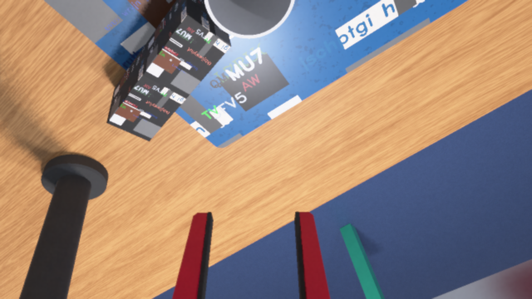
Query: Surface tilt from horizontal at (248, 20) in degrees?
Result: Around 90°
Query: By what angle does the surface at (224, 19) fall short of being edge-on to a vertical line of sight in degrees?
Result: Around 0°
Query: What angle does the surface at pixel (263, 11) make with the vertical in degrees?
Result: Around 1°
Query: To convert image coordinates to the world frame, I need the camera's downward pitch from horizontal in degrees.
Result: Around 44°
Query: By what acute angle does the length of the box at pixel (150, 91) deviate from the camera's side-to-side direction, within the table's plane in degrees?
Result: Around 47°
